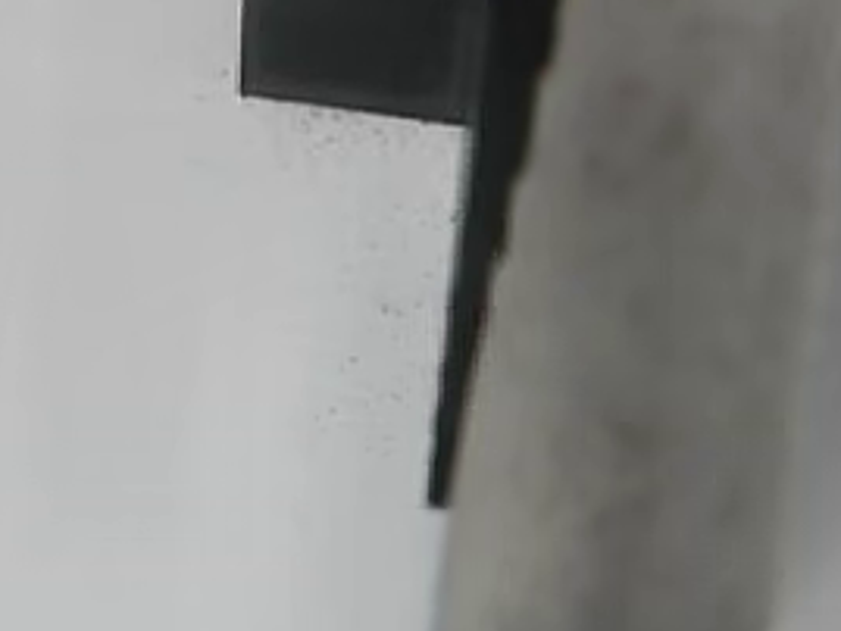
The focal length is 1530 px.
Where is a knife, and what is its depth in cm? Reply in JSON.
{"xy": [589, 529], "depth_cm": 7.2}
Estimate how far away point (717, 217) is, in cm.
6.9
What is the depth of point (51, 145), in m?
0.21
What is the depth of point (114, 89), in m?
0.20
